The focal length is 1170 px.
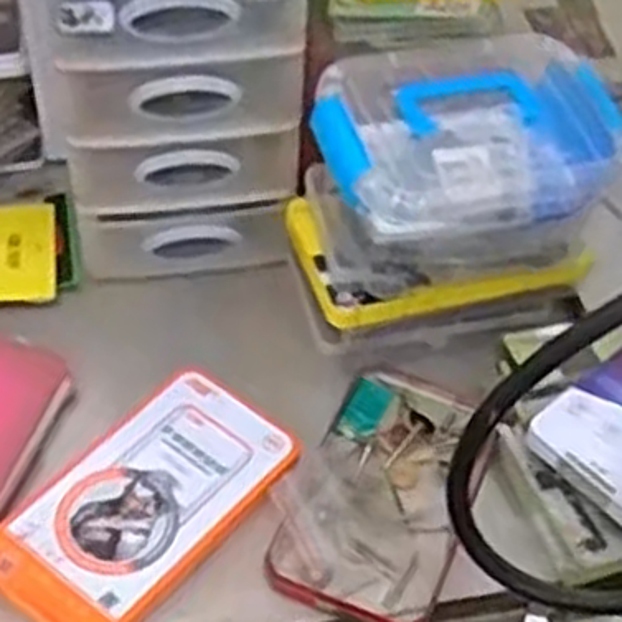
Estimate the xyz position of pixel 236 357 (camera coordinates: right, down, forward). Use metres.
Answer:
(-0.052, 0.032, 0.812)

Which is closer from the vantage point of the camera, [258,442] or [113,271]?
[258,442]

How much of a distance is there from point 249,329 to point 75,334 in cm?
12.1

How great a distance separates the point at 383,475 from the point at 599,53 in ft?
1.311

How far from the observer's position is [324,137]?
71.6 centimetres

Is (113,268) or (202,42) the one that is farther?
(113,268)

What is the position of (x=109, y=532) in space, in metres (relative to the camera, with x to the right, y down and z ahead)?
(-0.120, 0.132, 0.688)

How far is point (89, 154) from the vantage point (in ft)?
2.495

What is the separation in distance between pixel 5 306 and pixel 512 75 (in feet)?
1.222

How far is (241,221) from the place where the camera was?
0.830 meters

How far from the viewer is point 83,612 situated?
657mm

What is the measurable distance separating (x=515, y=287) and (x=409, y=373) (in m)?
0.097

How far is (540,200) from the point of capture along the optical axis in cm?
70.8

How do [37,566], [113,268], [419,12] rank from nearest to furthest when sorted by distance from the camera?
[37,566] → [419,12] → [113,268]

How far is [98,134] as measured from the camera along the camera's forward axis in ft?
2.435

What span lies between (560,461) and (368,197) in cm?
20.4

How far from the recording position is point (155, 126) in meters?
0.743

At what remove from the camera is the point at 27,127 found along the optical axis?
888 millimetres

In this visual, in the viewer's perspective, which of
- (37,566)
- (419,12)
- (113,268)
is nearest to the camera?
(37,566)

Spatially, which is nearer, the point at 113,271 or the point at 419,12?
the point at 419,12

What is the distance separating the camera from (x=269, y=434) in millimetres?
739

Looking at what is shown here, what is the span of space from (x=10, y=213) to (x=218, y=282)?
0.166 metres

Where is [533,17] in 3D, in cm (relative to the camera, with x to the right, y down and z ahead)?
(18.0, -23.6, 96.0)
